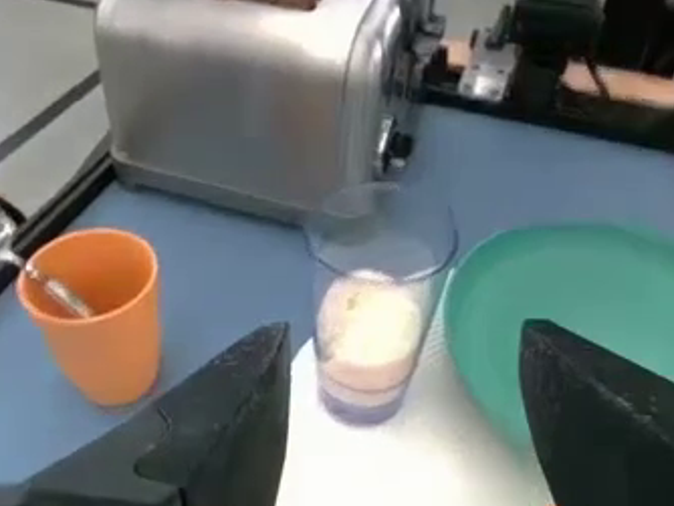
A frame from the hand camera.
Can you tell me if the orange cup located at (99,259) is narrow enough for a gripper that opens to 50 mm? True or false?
False.
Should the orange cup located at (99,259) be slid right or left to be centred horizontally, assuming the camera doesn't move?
Right.
